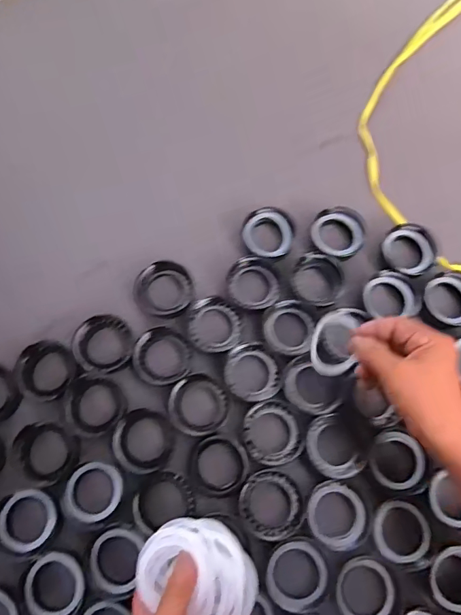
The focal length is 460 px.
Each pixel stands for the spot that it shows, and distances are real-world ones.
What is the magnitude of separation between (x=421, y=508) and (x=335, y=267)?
291 millimetres

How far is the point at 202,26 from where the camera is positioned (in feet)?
2.900

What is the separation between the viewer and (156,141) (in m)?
0.874

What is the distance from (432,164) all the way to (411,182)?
0.041 m

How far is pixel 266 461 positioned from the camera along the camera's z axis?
505 millimetres

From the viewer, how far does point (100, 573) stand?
1.520 ft

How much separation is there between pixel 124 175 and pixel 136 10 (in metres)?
0.305

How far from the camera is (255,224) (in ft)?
1.942

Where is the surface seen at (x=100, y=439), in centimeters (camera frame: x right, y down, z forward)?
(-14.2, 14.4, 50.3)

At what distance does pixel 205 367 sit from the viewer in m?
0.535

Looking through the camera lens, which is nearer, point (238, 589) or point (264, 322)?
point (238, 589)

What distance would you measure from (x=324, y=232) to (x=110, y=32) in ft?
1.871

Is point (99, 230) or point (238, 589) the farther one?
point (99, 230)

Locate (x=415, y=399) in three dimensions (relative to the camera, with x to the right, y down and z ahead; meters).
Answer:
(0.155, 0.077, 0.386)

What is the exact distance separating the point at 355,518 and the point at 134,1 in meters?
0.915

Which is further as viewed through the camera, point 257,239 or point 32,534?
point 257,239

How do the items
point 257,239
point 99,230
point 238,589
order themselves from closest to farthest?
point 238,589, point 257,239, point 99,230

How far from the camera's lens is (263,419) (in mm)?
518

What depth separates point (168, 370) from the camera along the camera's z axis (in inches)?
20.85

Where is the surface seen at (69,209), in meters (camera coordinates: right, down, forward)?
(-0.285, -0.173, 0.814)

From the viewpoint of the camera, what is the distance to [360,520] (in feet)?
1.575

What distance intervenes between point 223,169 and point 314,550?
687mm

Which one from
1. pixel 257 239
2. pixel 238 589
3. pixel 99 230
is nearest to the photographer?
pixel 238 589
